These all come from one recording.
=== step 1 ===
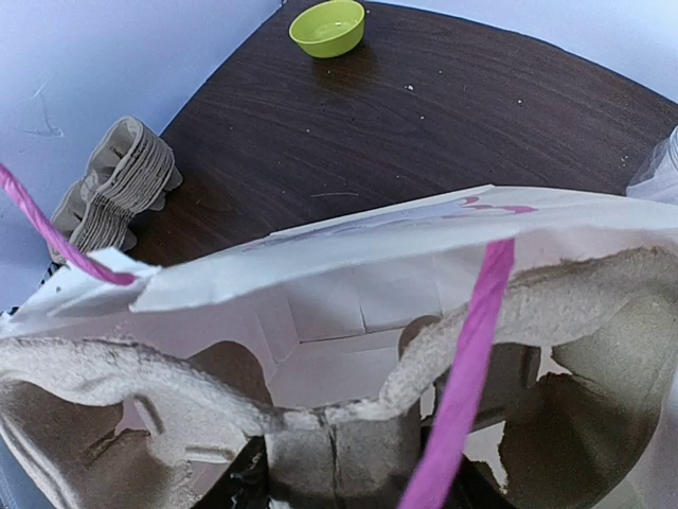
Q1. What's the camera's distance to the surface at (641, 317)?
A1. About 71 millimeters.

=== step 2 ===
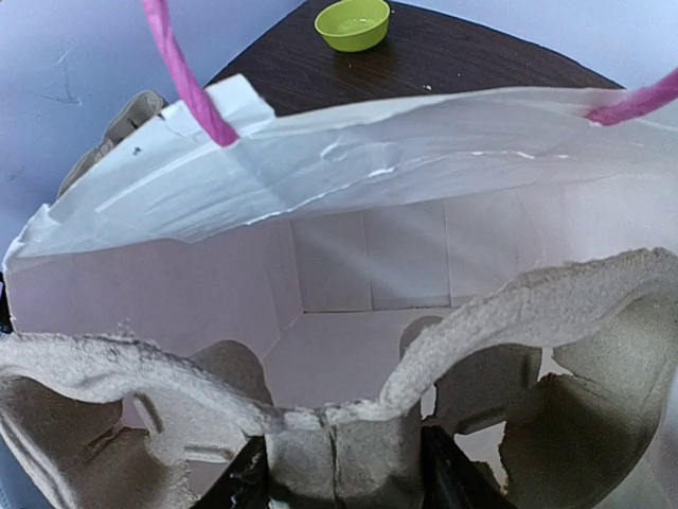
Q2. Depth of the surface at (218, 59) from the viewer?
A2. It's about 575 millimeters away.

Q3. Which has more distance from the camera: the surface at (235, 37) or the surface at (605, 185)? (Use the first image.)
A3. The surface at (235, 37), it's more distant.

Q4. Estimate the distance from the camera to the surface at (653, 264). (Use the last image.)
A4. 60 millimeters or so.

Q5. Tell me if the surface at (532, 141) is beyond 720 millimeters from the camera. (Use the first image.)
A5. no

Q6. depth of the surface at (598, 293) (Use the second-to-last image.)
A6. Roughly 63 millimeters from the viewpoint.

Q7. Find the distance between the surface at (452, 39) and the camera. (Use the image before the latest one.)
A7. 434 millimeters from the camera.

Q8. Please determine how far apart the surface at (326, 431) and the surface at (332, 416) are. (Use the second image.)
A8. approx 4 millimeters

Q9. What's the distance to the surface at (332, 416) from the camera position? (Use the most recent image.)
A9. Roughly 64 millimeters.

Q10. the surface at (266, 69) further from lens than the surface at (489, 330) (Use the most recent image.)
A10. yes

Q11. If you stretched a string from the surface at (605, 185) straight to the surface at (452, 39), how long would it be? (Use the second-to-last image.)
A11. About 290 millimeters.

